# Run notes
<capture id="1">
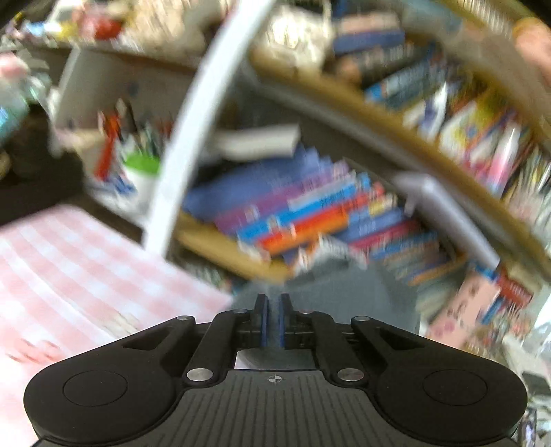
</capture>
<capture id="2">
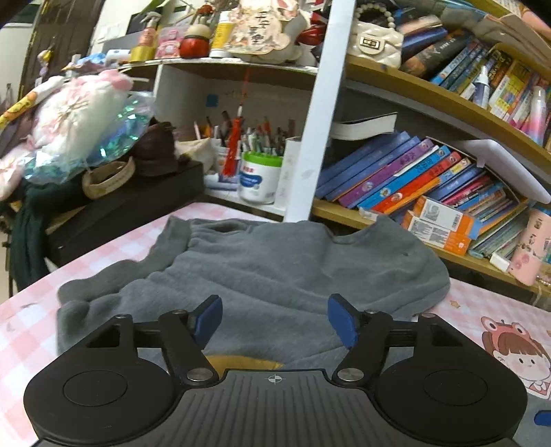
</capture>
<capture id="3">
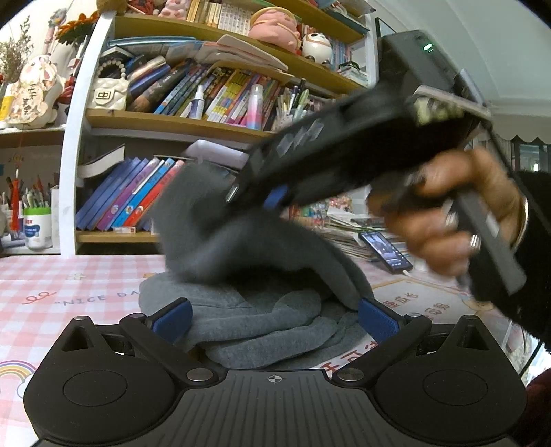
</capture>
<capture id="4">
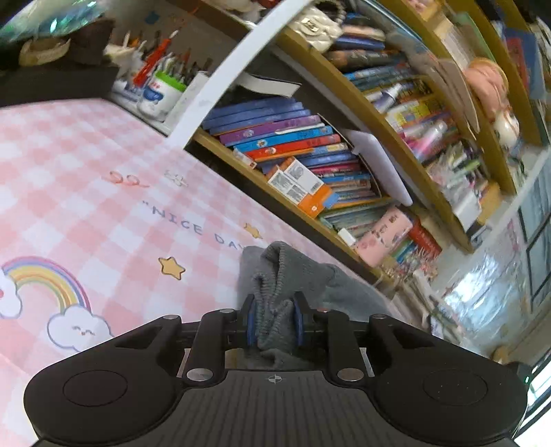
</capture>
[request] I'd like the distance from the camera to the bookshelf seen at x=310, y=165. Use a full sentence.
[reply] The bookshelf seen at x=310, y=165 lies at roughly 59.2 centimeters from the camera.
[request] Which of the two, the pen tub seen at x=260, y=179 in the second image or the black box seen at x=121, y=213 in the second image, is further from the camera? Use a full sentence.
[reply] Between the pen tub seen at x=260, y=179 in the second image and the black box seen at x=121, y=213 in the second image, the greater distance from the camera belongs to the pen tub.
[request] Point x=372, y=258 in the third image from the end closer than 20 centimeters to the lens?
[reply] nope
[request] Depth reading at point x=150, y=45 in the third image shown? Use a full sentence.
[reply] The range from the camera to point x=150, y=45 in the third image shown is 44.9 centimeters.
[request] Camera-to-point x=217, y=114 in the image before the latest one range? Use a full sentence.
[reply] The image puts point x=217, y=114 in the image before the latest one at a depth of 64.3 centimeters.
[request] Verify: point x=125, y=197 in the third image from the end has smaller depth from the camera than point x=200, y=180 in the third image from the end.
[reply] yep
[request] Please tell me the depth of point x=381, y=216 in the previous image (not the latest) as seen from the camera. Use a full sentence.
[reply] The distance between the camera and point x=381, y=216 in the previous image (not the latest) comes out to 15.1 centimeters.
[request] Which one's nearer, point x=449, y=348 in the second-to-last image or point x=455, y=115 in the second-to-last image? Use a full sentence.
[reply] Of point x=449, y=348 in the second-to-last image and point x=455, y=115 in the second-to-last image, nearest the camera position is point x=449, y=348 in the second-to-last image.
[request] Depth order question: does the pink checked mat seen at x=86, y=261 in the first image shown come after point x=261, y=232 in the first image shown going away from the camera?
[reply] nope
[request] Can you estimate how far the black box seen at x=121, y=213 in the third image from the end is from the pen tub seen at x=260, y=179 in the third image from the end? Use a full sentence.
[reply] Measured point to point, the pen tub seen at x=260, y=179 in the third image from the end and the black box seen at x=121, y=213 in the third image from the end are 28.0 centimeters apart.
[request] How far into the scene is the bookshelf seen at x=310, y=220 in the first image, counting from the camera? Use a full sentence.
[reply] The depth of the bookshelf seen at x=310, y=220 in the first image is 40.6 centimeters.
